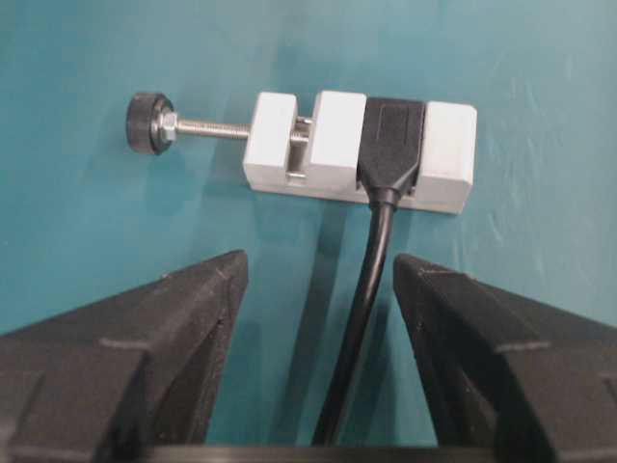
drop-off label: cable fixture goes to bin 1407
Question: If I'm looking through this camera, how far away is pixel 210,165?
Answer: 7.9 in

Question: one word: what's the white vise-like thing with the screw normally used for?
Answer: Clamping

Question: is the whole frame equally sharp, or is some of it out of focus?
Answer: The white vise is fairly sharp, but the dark gripper fingers blur toward the bottom of the frame.

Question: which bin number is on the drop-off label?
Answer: Bin 1407

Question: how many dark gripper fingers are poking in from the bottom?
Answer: Two fingers

